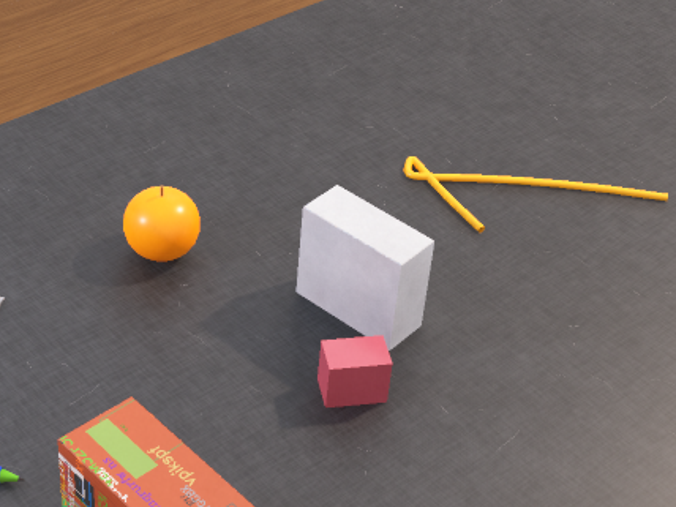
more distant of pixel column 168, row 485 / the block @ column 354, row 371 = block @ column 354, row 371
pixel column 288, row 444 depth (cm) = 109.6
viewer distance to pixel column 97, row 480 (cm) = 94.3
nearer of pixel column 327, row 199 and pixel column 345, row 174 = pixel column 327, row 199
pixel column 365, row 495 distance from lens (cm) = 106.5
